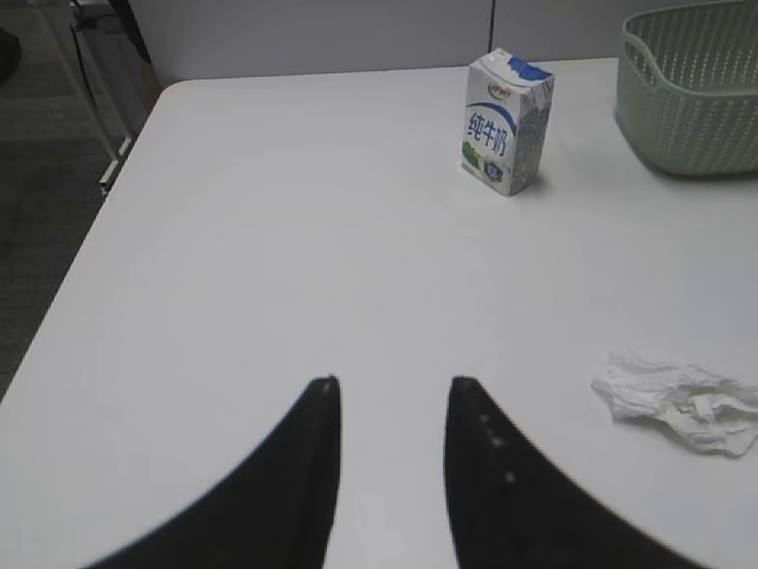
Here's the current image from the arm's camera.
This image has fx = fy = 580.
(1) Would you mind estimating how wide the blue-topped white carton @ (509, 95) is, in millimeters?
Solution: About 68 millimeters
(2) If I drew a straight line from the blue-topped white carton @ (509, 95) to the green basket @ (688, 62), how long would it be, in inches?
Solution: About 9.8 inches
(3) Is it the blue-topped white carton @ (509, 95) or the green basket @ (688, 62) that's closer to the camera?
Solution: The blue-topped white carton
